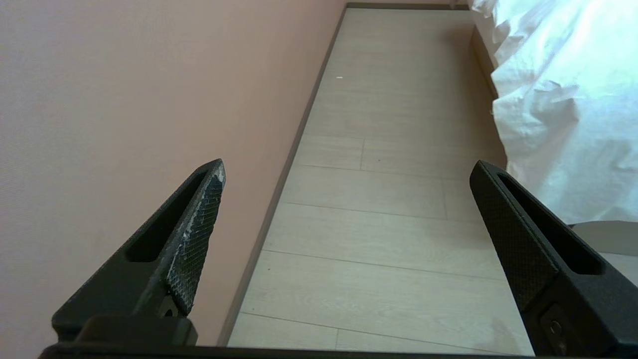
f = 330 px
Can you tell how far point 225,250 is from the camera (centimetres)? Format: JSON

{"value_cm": 71}

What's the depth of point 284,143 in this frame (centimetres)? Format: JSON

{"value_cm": 110}

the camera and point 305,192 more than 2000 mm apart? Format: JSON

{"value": false}

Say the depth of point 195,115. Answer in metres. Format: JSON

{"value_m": 0.54}

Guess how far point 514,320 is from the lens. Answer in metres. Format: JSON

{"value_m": 0.79}

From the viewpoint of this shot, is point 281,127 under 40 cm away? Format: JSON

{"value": false}

